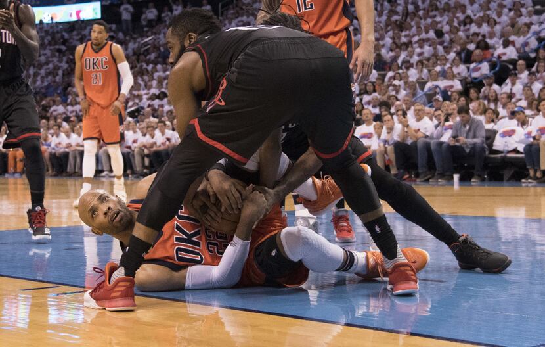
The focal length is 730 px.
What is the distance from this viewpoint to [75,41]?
25.3 metres

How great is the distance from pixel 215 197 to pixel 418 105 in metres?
9.01

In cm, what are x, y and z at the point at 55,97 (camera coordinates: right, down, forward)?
(-624, -218, 2103)

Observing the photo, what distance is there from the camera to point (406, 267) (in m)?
2.94

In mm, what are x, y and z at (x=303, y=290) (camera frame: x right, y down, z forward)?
(129, 494, 3080)

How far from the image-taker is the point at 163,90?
728 inches

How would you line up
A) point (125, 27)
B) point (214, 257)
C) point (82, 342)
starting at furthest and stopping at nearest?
point (125, 27), point (214, 257), point (82, 342)

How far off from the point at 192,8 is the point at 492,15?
39.8 feet

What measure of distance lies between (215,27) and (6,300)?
1.36 metres

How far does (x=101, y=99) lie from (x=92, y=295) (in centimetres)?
548

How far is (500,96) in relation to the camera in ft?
37.9

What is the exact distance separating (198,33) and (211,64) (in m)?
0.27

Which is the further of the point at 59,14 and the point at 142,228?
the point at 59,14

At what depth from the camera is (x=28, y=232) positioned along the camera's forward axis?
5.41 metres

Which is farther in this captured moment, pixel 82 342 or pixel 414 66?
pixel 414 66

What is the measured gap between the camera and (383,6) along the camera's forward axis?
54.4 ft

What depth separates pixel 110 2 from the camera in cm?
2477

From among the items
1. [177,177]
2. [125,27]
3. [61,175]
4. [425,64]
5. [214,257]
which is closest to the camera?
[177,177]

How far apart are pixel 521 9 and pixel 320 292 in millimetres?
12140

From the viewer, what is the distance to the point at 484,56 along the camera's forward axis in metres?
13.1

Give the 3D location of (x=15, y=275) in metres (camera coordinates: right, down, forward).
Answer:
(-1.23, 0.49, 3.49)

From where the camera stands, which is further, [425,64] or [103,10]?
[103,10]

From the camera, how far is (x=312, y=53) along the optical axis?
262 cm
